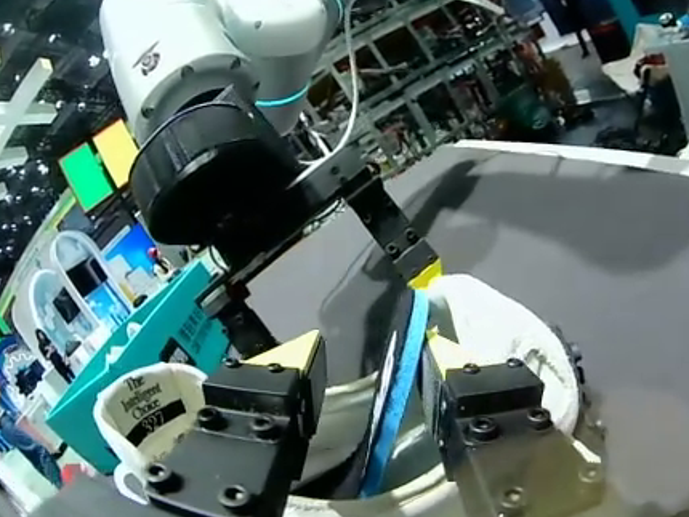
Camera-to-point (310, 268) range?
About 0.67m from the camera.
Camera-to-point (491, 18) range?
About 1.79m from the camera.
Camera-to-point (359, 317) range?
About 0.40m from the camera.
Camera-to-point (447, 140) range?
About 2.25m from the camera.
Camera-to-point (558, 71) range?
About 2.10m from the camera.
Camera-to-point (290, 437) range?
About 0.08m from the camera.
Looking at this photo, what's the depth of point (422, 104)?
I'd estimate 2.13m.
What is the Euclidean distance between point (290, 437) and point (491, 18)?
Roughly 2.64m.
